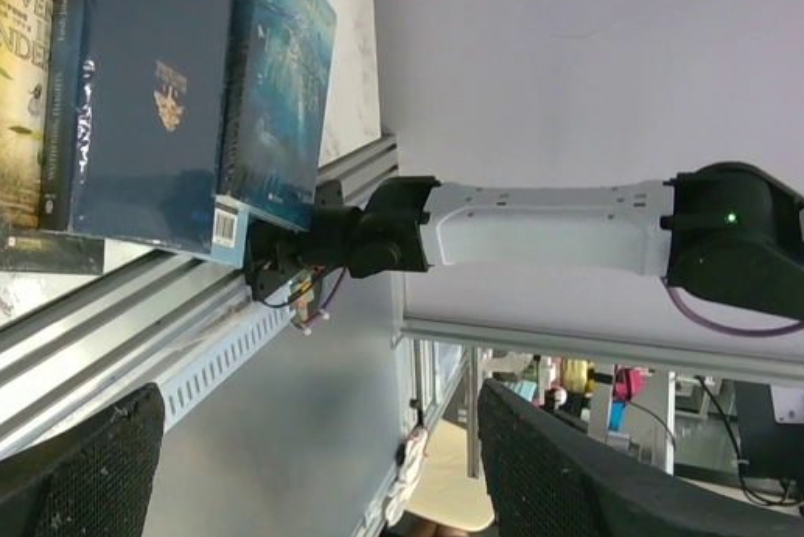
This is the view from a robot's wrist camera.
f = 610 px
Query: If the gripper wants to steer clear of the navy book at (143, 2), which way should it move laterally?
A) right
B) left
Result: A)
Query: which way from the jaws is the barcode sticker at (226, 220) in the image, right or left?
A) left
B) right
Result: A)
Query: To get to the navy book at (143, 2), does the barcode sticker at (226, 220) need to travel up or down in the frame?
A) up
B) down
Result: A)
